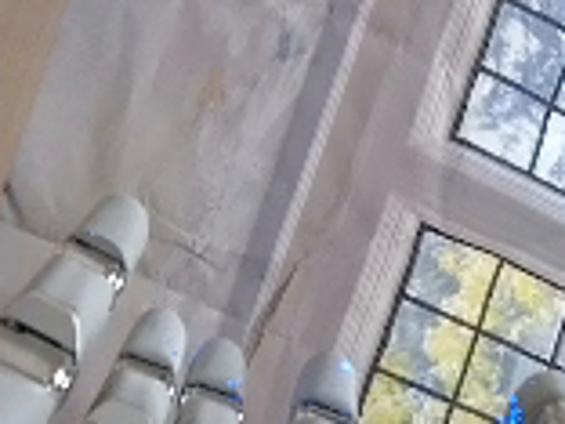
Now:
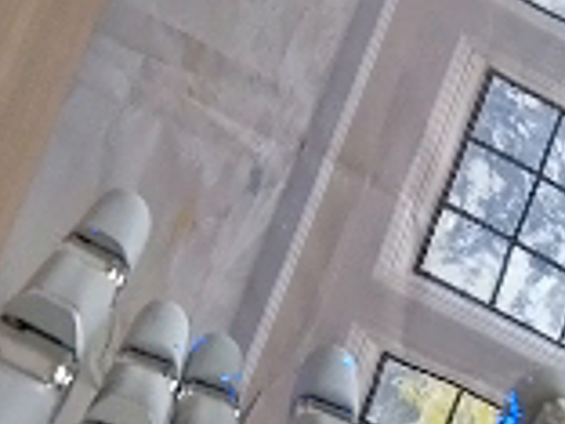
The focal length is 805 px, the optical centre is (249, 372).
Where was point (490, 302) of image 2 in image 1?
[529, 169]
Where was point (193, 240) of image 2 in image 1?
[221, 112]
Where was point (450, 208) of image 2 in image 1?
[486, 71]
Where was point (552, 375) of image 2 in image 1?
out of view
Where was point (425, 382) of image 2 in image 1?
[464, 253]
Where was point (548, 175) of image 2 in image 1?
out of view
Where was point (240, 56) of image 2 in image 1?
out of view
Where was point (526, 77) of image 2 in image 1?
out of view
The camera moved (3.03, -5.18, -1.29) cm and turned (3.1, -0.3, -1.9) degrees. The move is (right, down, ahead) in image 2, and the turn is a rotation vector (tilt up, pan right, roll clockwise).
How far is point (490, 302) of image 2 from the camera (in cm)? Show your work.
Match in image 1: (529, 169)
Lens distortion: small, but non-square pixels can throw off triangulation
Depth ~ 64.0 cm
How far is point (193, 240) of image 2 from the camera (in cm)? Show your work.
Match in image 1: (221, 112)
Lens distortion: small, but non-square pixels can throw off triangulation
Depth ~ 61.1 cm
